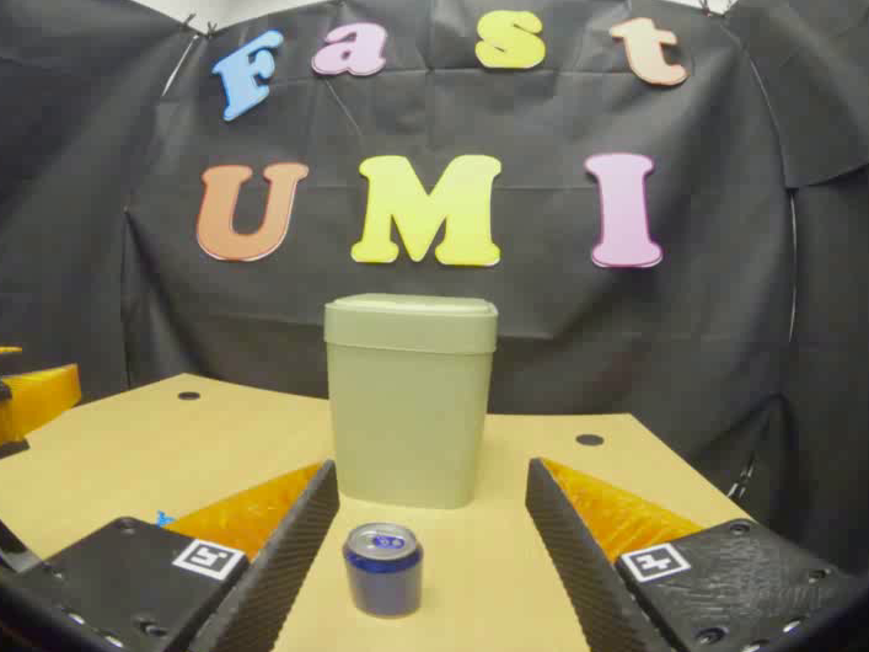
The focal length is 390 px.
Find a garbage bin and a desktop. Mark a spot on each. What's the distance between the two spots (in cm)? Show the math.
Garbage bin: at (411, 400), depth ≈ 43.4 cm
Desktop: at (165, 455), depth ≈ 47.5 cm
Gap in the image plane ≈ 45.0 cm
Depth gap = 47.5 - 43.4 = 4.1 cm
Total distance = √(gap in the image plane² + depth gap²) = √(45.0² + 4.1²) = 45.2 cm
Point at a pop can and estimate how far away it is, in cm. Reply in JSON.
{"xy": [384, 568], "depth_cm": 21.5}
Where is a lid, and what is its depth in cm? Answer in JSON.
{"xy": [411, 306], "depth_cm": 42.9}
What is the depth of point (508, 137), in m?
0.885
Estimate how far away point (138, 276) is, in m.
0.893
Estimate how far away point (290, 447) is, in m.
0.603
